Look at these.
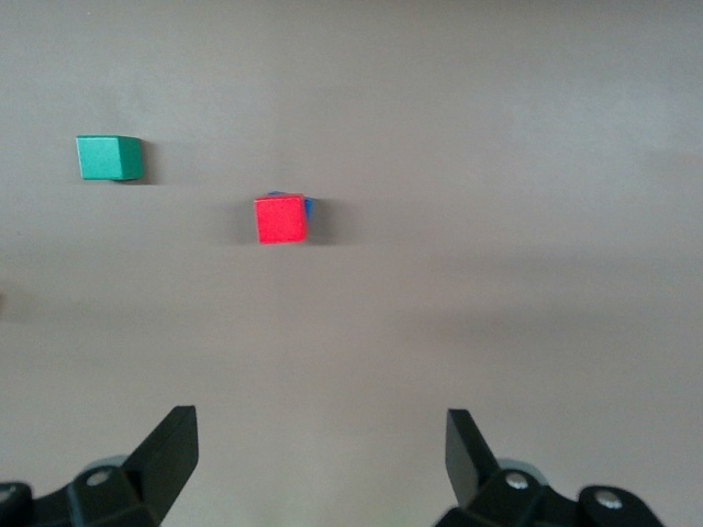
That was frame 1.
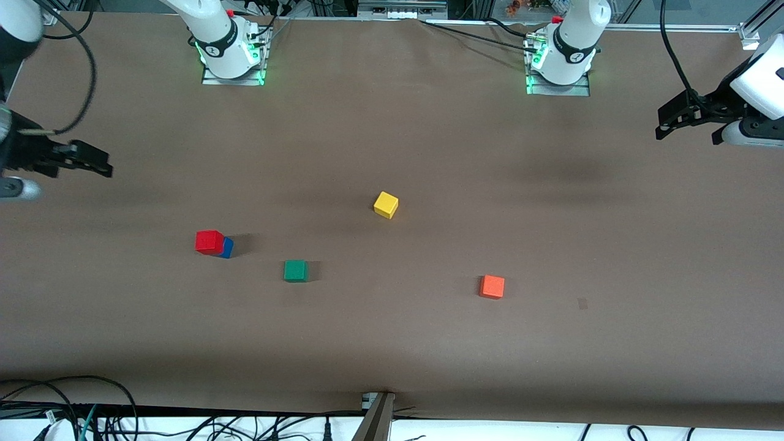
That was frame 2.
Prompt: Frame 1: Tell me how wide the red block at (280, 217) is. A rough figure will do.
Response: approx. 2 inches

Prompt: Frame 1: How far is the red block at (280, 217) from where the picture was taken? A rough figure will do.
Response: approx. 18 inches

